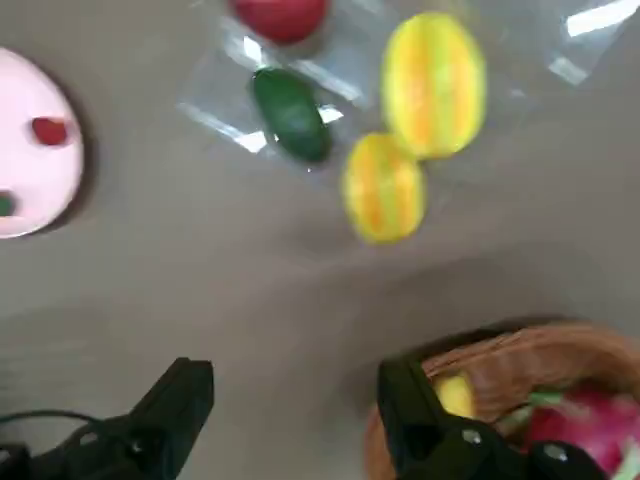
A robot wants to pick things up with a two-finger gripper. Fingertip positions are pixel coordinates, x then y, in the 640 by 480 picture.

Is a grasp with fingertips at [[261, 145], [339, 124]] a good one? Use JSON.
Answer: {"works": true}

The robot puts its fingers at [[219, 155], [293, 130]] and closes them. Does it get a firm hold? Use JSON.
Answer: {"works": false, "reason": "finger_hits_object"}

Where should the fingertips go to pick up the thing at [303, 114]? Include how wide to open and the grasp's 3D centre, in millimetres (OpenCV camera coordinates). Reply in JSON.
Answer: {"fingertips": [[256, 132], [329, 99]], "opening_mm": 76, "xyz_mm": [-29, -121, 365]}

